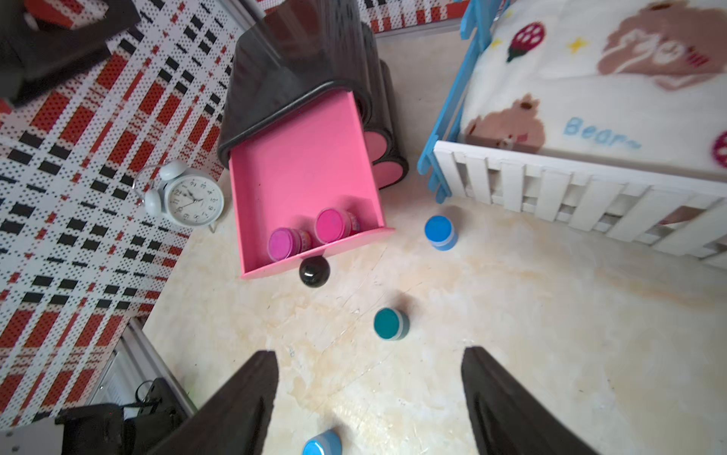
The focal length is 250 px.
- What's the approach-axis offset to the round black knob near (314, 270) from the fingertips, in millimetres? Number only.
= 139
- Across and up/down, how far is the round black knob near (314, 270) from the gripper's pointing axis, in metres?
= left: 0.051 / down: 0.060
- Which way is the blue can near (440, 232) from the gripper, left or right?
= right
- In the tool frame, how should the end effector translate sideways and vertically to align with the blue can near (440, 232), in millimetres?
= right: 85 / down: 53
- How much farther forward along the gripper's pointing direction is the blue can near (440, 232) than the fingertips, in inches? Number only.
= 7.8
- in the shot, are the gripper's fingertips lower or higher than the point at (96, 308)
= lower
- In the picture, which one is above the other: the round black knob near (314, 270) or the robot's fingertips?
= the round black knob near (314, 270)
